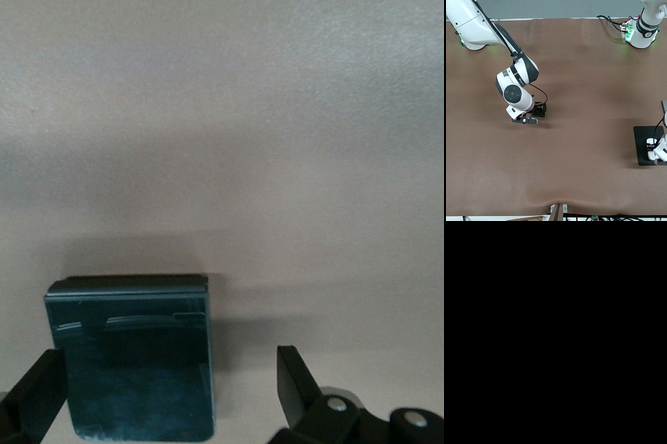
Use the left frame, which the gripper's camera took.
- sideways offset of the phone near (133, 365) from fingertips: 15 millimetres left
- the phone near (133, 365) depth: 150 millimetres
